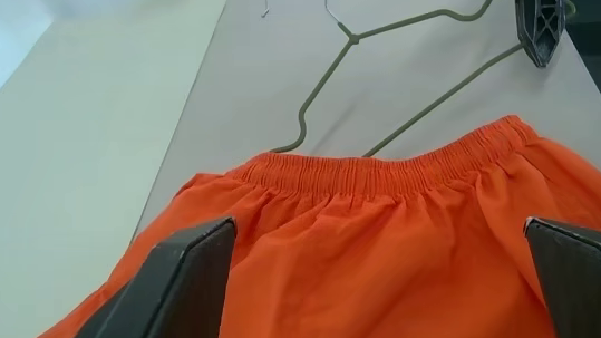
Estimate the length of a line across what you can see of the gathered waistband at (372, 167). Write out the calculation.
Physical size ≈ 18.1 cm
Edges: (258, 185), (525, 144)
Apparent size = √((525 - 258)² + (185 - 144)²) = 270 px
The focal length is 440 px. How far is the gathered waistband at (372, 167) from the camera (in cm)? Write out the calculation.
Distance = focal length × physical size / apparent size = 440 × 18.1 / 270 = 29.5 cm
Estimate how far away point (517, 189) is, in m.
0.260
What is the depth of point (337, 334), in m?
0.232
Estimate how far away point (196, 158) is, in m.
0.425
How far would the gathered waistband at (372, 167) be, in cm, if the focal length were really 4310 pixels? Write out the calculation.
Distance = focal length × physical size / apparent size = 4310 × 18.1 / 270 = 288.9 cm
